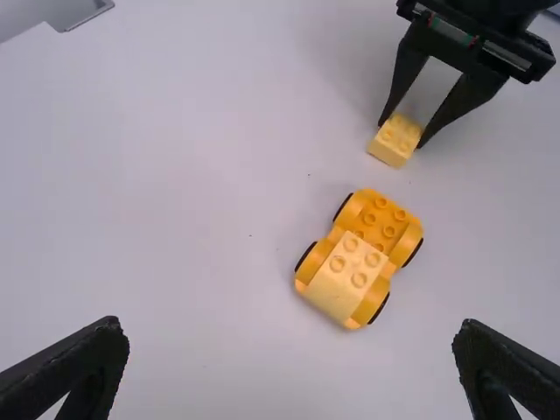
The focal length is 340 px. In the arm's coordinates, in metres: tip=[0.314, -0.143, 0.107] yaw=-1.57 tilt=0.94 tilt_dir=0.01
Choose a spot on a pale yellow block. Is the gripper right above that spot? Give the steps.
Pale yellow block: pixel (343, 273)
Going straight down, the gripper lands at: (291, 369)
Error right in the picture ≈ 0.033 m
Error up in the picture ≈ 0.052 m
Picture right, in the arm's axes = (cos(yaw), sin(yaw)) = (cos(-1.57), sin(-1.57)) = (0.001, -1.000)
Picture up, in the arm's axes = (-sin(yaw), cos(yaw)) = (1.000, 0.001)
Move = error right × picture right + error up × picture up = 0.033 × (0.001, -1.000) + 0.052 × (1.000, 0.001) = (0.052, -0.033) m
New position = tip + move = (0.314, -0.143) + (0.052, -0.033) = (0.366, -0.176) m
Distance to move = √(0.052² + (-0.033)²) = 0.062 m
Lined up (within 0.02 m)? 0.062 ≥ 0.02, so no
